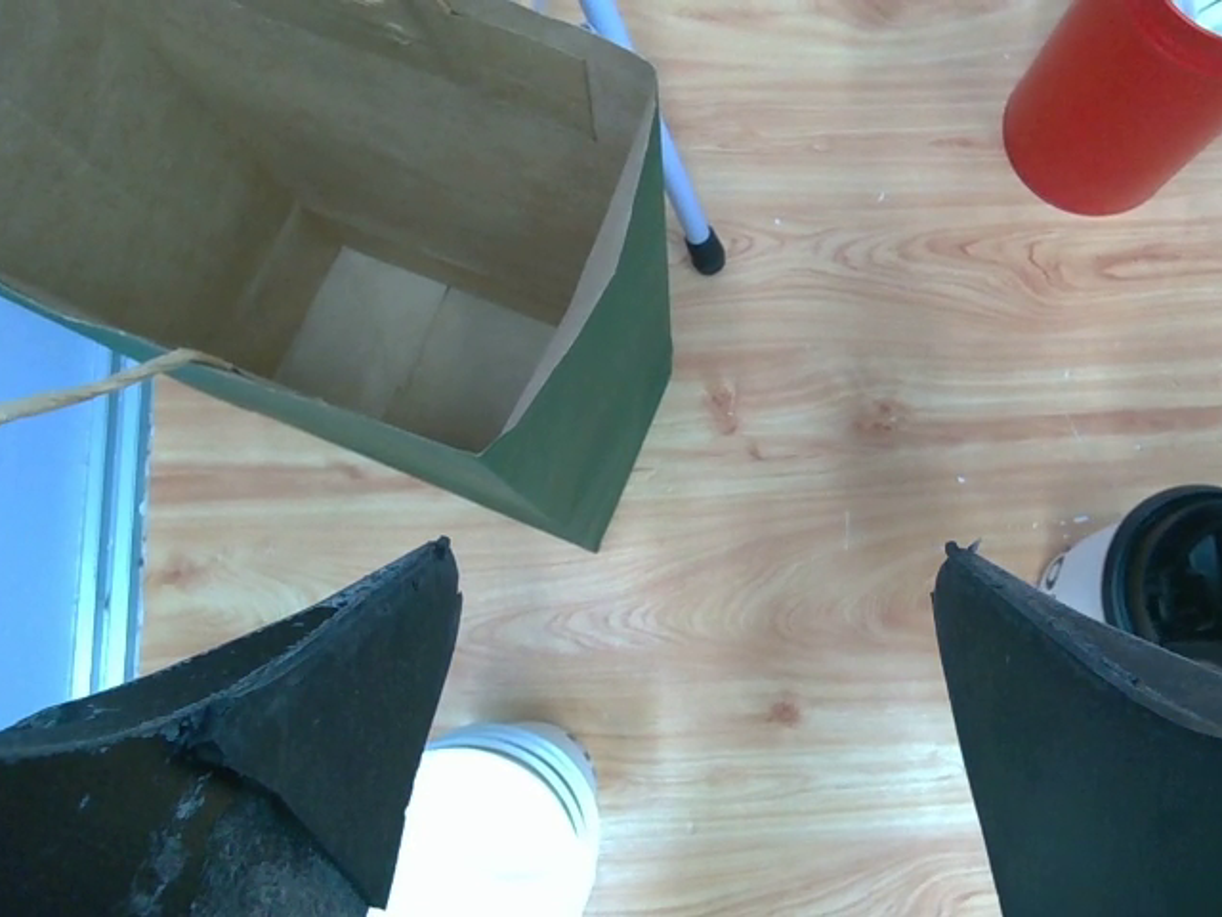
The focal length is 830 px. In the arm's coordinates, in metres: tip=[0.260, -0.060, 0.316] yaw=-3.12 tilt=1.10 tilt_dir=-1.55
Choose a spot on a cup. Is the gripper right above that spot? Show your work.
Cup: pixel (1137, 86)
Going straight down, the gripper lands at: (694, 616)
Error right in the image: about 0.206 m
Error up in the image: about 0.244 m
Image right, in the arm's axes = (cos(yaw), sin(yaw)) = (cos(-3.12), sin(-3.12)) = (-1.000, -0.022)
Image up, in the arm's axes = (-sin(yaw), cos(yaw)) = (0.022, -1.000)
Move = error right * image right + error up * image up = 0.206 * (-1.000, -0.022) + 0.244 * (0.022, -1.000) = (-0.201, -0.249) m
New position = tip + move = (0.260, -0.060) + (-0.201, -0.249) = (0.059, -0.309) m
Length of the move = sqrt((-0.201)^2 + (-0.249)^2) = 0.320 m
Lined up (within 0.02 m)? 0.320 >= 0.02, so no
